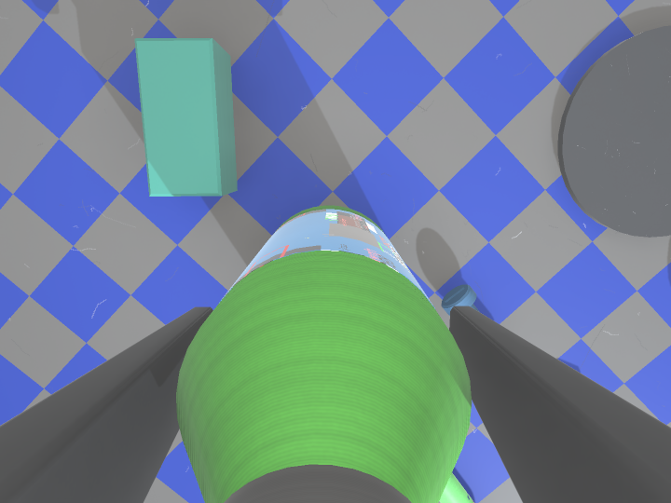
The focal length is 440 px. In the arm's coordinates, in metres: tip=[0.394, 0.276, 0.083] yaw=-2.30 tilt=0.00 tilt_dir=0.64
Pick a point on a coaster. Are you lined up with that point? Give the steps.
Coaster: pixel (623, 137)
Spot straight below the gripper: (332, 290)
Error right in the picture ≈ 0.120 m
Error up in the picture ≈ 0.062 m
Picture right, in the arm's axes = (cos(yaw), sin(yaw)) = (cos(-2.30), sin(-2.30)) = (-0.666, -0.746)
Picture up, in the arm's axes = (-sin(yaw), cos(yaw)) = (0.746, -0.666)
Move = error right × picture right + error up × picture up = 0.120 × (-0.666, -0.746) + 0.062 × (0.746, -0.666) = (-0.034, -0.131) m
New position = tip + move = (0.394, 0.276) + (-0.034, -0.131) = (0.360, 0.145) m
Length of the move = √((-0.034)² + (-0.131)²) = 0.135 m
Lined up (within 0.02 m)? 0.135 ≥ 0.02, so no
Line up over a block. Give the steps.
Block: pixel (186, 116)
Spot straight below the gripper: (332, 290)
Error right in the picture ≈ -0.051 m
Error up in the picture ≈ 0.068 m
Picture right, in the arm's axes = (cos(yaw), sin(yaw)) = (cos(-2.30), sin(-2.30)) = (-0.666, -0.746)
Picture up, in the arm's axes = (-sin(yaw), cos(yaw)) = (0.746, -0.666)
Move = error right × picture right + error up × picture up = -0.051 × (-0.666, -0.746) + 0.068 × (0.746, -0.666) = (0.085, -0.007) m
New position = tip + move = (0.394, 0.276) + (0.085, -0.007) = (0.479, 0.269) m
Length of the move = √(0.085² + (-0.007)²) = 0.085 m
Lined up before moving (within 0.02 m)? 0.085 ≥ 0.02, so no
